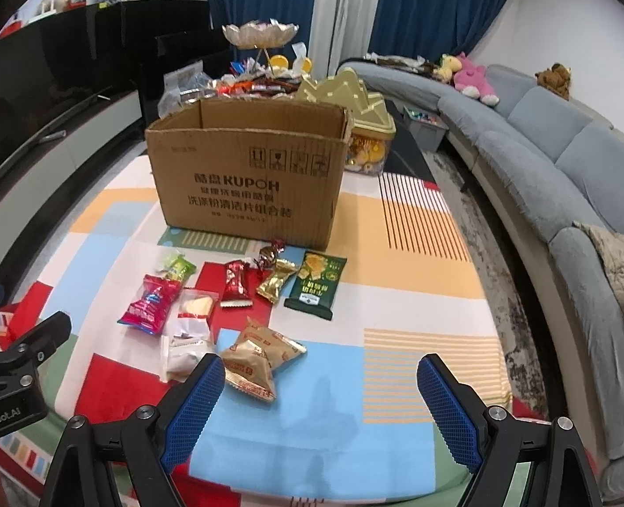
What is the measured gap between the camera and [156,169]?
28.7cm

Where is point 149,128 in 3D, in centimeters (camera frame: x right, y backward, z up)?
(-19.4, -25.8, 15.4)

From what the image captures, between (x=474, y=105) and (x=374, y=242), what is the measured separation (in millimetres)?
1800

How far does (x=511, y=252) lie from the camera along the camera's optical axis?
3.380 feet

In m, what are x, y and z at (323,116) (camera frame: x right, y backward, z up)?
(0.015, -0.360, 0.200)

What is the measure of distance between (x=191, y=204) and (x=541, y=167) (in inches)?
49.63

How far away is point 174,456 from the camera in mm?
58

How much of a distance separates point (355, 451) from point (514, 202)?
3.519 ft

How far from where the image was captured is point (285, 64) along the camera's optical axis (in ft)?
3.85

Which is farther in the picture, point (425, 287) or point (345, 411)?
point (425, 287)

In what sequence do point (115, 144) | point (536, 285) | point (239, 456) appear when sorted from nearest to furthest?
point (239, 456) → point (536, 285) → point (115, 144)

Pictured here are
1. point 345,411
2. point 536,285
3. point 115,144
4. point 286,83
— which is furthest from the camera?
point 115,144

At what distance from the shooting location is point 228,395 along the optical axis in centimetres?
22.1

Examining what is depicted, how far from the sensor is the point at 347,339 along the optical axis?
27.4 centimetres

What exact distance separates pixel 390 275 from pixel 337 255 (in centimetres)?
7.4

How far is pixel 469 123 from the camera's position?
3.877 feet

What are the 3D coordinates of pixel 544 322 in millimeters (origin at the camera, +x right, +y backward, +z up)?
(940, -772, -254)

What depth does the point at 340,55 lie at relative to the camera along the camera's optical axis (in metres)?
2.11

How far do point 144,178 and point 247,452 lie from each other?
20.17 inches

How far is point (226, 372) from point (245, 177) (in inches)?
7.88

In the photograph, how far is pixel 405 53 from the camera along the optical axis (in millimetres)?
2013

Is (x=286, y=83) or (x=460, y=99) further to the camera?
(x=460, y=99)

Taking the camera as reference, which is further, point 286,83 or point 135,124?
point 135,124
